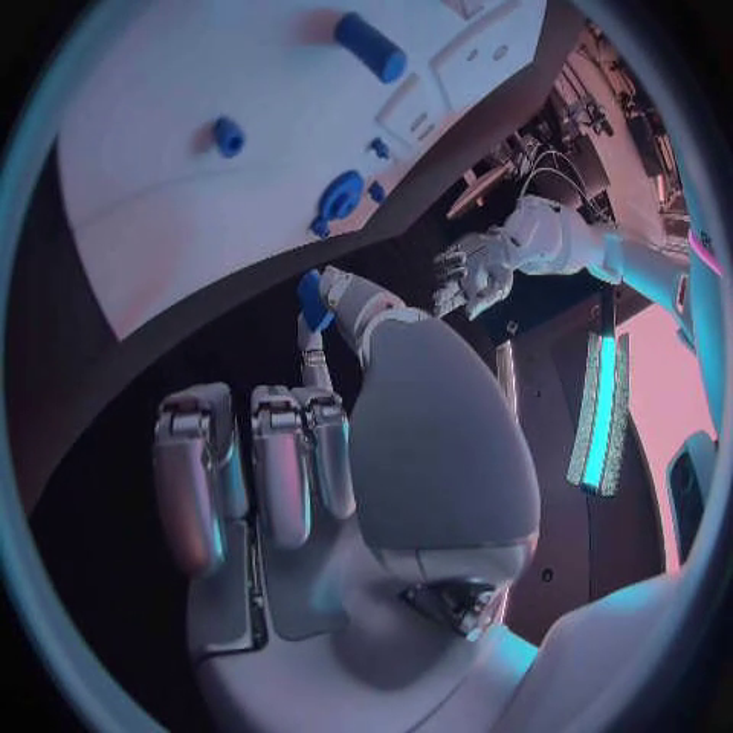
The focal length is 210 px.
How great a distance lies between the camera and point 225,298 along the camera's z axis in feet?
0.708

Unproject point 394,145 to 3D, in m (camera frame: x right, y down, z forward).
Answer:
(0.040, -0.206, 0.186)

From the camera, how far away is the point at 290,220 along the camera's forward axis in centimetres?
19.0

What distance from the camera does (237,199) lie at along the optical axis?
11.2 centimetres

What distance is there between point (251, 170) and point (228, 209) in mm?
30

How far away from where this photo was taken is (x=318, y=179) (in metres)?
0.164

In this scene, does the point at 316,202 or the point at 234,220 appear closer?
the point at 234,220

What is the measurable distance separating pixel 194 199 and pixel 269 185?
6.1 cm

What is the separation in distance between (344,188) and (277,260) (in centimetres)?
11.6

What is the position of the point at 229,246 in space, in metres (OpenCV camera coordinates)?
(-0.115, -0.084, 0.148)

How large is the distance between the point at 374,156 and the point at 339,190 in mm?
55

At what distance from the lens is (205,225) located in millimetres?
106

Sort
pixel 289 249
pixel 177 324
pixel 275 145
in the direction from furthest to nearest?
pixel 289 249 > pixel 177 324 > pixel 275 145

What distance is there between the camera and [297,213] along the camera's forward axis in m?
0.187

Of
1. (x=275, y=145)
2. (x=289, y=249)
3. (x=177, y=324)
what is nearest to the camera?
(x=275, y=145)

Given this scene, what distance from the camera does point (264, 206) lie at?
14.3 centimetres

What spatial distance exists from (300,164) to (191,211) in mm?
87

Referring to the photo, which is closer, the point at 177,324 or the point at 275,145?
the point at 275,145

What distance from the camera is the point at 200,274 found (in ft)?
0.465

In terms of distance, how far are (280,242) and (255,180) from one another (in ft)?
0.327

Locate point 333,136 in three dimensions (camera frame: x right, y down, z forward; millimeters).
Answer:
(-22, -147, 125)

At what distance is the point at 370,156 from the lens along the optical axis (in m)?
0.181
